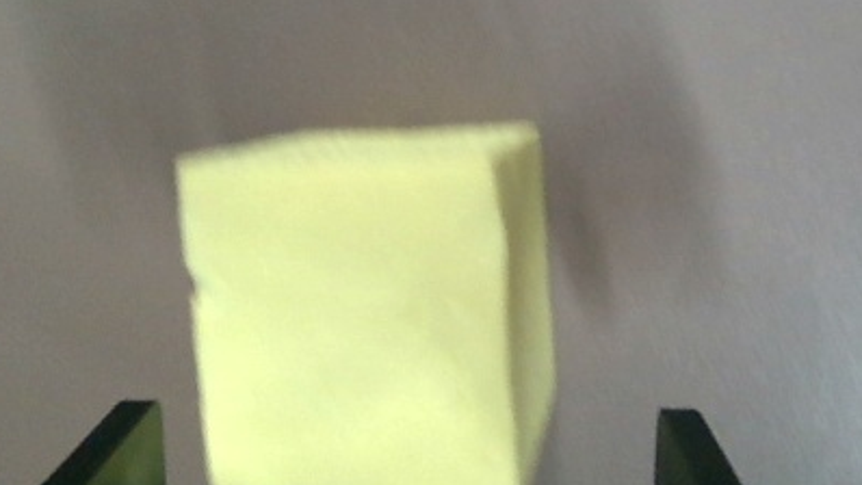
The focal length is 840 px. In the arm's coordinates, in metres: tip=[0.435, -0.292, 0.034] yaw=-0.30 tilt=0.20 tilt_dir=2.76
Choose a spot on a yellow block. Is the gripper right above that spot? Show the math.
Yellow block: pixel (373, 321)
Going straight down, the gripper lands at: (411, 452)
Offset right in the image ≈ 0.000 m
Offset up in the image ≈ 0.031 m
Image right, in the arm's axes = (cos(yaw), sin(yaw)) = (cos(-0.30), sin(-0.30)) = (0.955, -0.296)
Image up, in the arm's axes = (-sin(yaw), cos(yaw)) = (0.296, 0.955)
Move = offset right × image right + offset up × image up = 0.000 × (0.955, -0.296) + 0.031 × (0.296, 0.955) = (0.009, 0.030) m
Goal = tip + move = (0.435, -0.292) + (0.009, 0.030) = (0.444, -0.262) m
Distance to move = √(0.009² + 0.030²) = 0.031 m
Lined up (within 0.02 m)? 0.031 ≥ 0.02, so no
